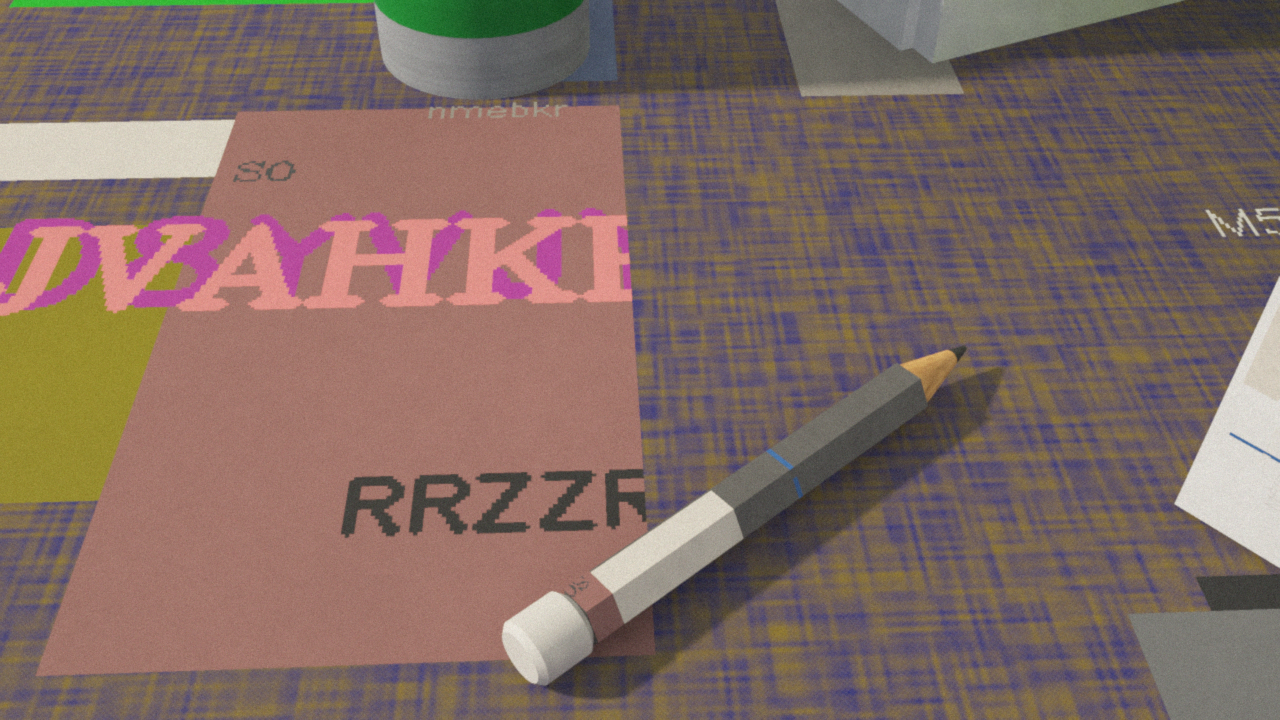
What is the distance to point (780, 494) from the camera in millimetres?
182

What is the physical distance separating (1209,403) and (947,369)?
45 mm

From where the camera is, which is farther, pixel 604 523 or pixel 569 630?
pixel 604 523

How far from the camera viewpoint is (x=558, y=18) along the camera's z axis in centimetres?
27.2

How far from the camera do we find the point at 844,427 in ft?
0.622

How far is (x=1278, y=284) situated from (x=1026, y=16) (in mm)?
152

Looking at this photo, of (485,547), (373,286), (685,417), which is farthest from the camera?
(373,286)

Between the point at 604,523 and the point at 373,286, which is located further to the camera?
the point at 373,286

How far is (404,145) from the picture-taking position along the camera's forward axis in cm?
26.2

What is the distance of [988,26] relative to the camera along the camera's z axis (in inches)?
11.44

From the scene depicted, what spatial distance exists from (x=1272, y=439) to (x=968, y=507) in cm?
4.3

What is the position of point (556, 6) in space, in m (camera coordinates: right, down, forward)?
(-0.018, -0.077, 0.269)

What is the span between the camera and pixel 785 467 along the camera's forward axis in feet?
0.602

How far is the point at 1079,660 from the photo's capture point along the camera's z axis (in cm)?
17.0

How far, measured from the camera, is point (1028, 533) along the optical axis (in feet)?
0.612

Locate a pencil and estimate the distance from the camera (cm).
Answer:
(716, 521), 17.6 cm

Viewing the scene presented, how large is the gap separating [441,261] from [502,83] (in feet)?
0.195

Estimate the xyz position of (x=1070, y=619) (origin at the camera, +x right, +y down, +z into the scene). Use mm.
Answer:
(61, 37, 175)
